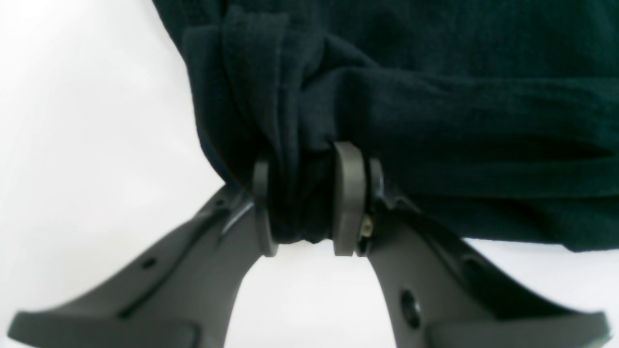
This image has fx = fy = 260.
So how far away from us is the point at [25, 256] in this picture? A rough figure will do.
14 cm
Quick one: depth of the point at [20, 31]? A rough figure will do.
12 cm
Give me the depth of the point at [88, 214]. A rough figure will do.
13 cm
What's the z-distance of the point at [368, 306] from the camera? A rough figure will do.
12 cm
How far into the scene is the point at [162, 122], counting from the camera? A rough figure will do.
12 cm
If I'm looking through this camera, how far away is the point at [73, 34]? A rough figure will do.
12 cm
